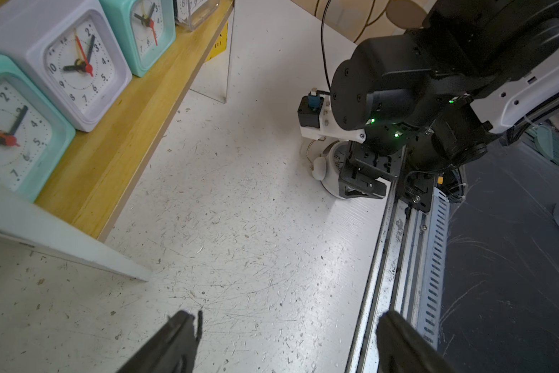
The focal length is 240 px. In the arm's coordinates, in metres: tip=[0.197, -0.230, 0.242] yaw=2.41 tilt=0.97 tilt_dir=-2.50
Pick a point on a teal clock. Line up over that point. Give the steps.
Teal clock: pixel (9, 135)
Where the gripper would land: (236, 320)
Gap right in the picture: about -0.146 m
Gap up in the picture: about 0.085 m
Picture right, in the arm's axes = (cos(yaw), sin(yaw)) = (cos(2.41), sin(2.41)) = (-0.744, 0.668)
Picture up, in the arm's axes = (-sin(yaw), cos(yaw)) = (-0.668, -0.744)
Move = gap right * picture right + gap up * picture up = -0.146 * (-0.744, 0.668) + 0.085 * (-0.668, -0.744) = (0.052, -0.161) m
New position = tip + move = (0.197, -0.230) + (0.052, -0.161) = (0.249, -0.391) m
Distance to move = sqrt(0.052^2 + (-0.161)^2) = 0.169 m
Lined up before the move (within 0.02 m)? 0.169 >= 0.02, so no
